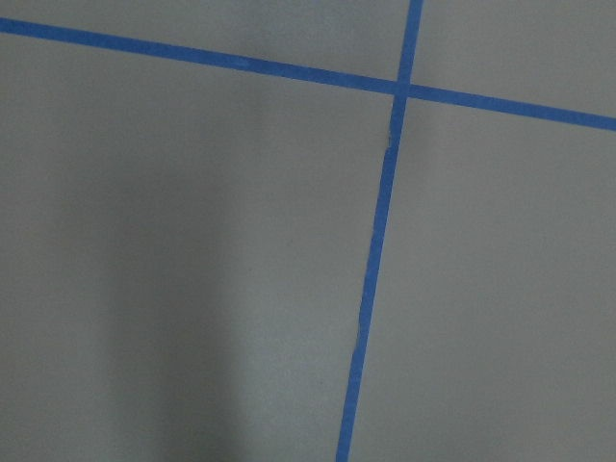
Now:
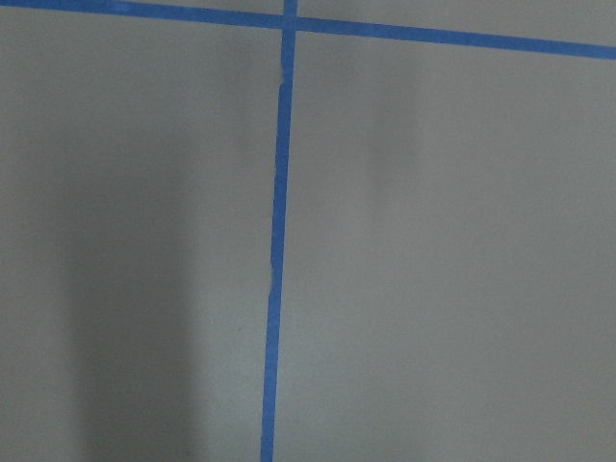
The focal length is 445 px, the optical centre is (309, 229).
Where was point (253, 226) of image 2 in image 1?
[345, 284]
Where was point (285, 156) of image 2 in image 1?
[383, 218]
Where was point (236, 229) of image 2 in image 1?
[328, 285]
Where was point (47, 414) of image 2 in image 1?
[128, 448]
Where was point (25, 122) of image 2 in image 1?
[137, 165]
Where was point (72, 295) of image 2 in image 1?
[164, 335]
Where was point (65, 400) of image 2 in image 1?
[147, 436]
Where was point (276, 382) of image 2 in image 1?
[351, 437]
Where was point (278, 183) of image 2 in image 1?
[374, 243]
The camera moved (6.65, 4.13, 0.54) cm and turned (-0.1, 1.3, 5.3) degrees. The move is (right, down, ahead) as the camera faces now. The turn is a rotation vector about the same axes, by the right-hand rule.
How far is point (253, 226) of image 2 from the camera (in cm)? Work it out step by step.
Same point in image 1: (345, 284)
Lens distortion: small
Without the rotation = (345, 284) rotated by (0.1, -1.3, -5.3) degrees = (340, 280)
Parallax in x = 340 - 253 = 87 px
Pixels from centre = 340 - 309 = 31 px
Depth = (focal length · move right - pixels from centre · move ahead) / parallax = (445 · 6.65 - 31 · 0.54) / 87 = (2959.25 - 16.74) / 87 = 2942.51 / 87 = 33.8 cm
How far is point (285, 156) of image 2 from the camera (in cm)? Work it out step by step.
Same point in image 1: (383, 218)
Lens distortion: small
Without the rotation = (383, 218) rotated by (0.1, -1.3, -5.3) degrees = (371, 211)
Parallax in x = 371 - 285 = 86 px
Pixels from centre = 371 - 309 = 62 px
Depth = (focal length · move right - pixels from centre · move ahead) / parallax = (445 · 6.65 - 62 · 0.54) / 86 = (2959.25 - 33.48) / 86 = 2925.77 / 86 = 34.0 cm
